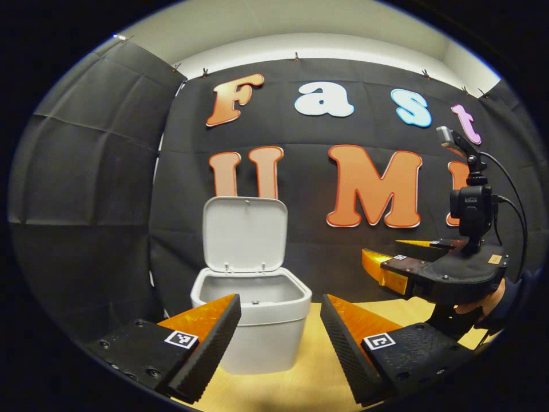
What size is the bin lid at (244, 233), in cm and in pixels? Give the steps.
Real span ~ 20.9 cm
Edges: (203, 233), (286, 235)
Apparent span = sqrt((286 - 203)**2 + (235 - 233)**2) = 83 px
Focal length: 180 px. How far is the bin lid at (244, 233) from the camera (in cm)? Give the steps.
Distance from the camera = focal length * real span / apparent span = 180 * 20.9 / 83 = 45.3 cm
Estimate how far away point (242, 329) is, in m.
0.260
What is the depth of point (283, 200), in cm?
67.4
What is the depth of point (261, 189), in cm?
66.5
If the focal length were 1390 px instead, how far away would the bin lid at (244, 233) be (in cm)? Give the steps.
Distance from the camera = focal length * real span / apparent span = 1390 * 20.9 / 83 = 350.0 cm
